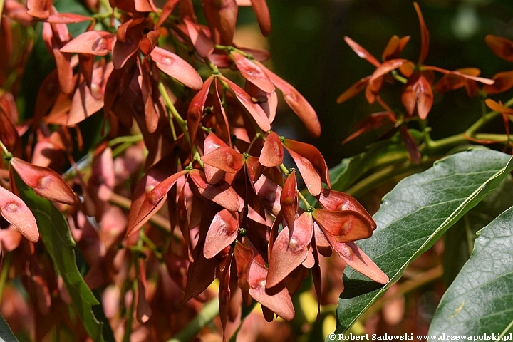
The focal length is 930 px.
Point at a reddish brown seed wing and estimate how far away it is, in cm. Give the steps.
Position in the image: (290, 249)
Opposite edges: (268, 288), (311, 214)
Apparent size = √((311 − 268)² + (288 − 214)²) = 86 px
Physical size ≈ 3.2 cm
Distance = focal length × physical size / apparent size = 930 × 3.2 / 86 = 34.6 cm
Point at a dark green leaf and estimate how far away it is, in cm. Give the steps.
Position in the image: (420, 221)
Opposite edges: (335, 331), (488, 150)
Apparent size = √((488 − 335)² + (331 − 150)²) = 237 px
Physical size ≈ 10.4 cm
Distance = focal length × physical size / apparent size = 930 × 10.4 / 237 = 40.8 cm
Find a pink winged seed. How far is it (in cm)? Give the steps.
Position in the image: (44, 182)
Opposite edges: (11, 160), (76, 201)
Apparent size = √((76 − 11)² + (201 − 160)²) = 77 px
Physical size ≈ 3.3 cm
Distance = focal length × physical size / apparent size = 930 × 3.3 / 77 = 39.9 cm
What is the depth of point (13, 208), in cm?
37.5
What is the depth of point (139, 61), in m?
0.40
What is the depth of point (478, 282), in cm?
36.9
